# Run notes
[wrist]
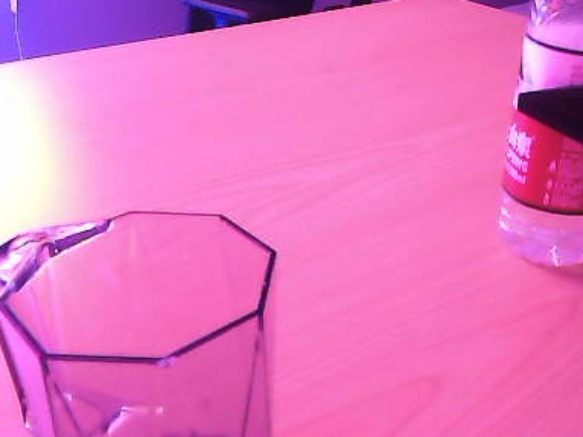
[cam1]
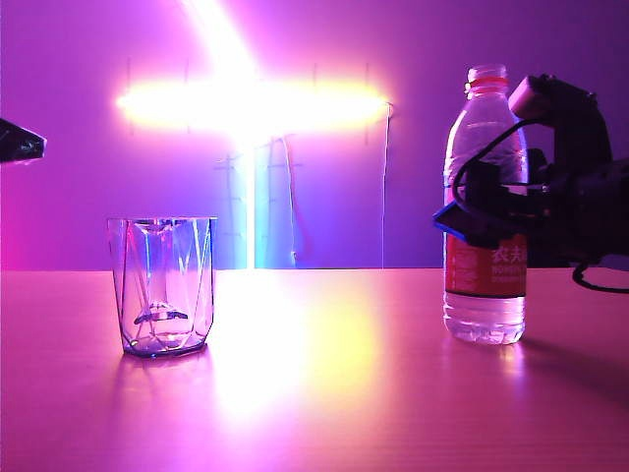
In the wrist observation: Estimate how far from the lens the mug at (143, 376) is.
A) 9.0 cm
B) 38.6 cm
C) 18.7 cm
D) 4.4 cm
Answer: C
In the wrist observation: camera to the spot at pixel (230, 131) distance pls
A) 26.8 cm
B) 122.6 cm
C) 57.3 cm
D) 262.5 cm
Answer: C
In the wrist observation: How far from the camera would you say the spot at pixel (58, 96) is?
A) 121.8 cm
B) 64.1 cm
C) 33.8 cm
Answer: B
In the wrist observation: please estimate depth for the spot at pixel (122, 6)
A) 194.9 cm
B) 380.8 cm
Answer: A
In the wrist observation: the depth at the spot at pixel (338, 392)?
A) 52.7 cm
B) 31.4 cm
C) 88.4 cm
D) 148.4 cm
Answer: B
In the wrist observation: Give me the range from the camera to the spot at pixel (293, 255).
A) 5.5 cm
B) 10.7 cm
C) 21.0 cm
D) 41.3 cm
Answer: D
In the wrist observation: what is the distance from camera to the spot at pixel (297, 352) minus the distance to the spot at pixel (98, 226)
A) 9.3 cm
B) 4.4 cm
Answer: A
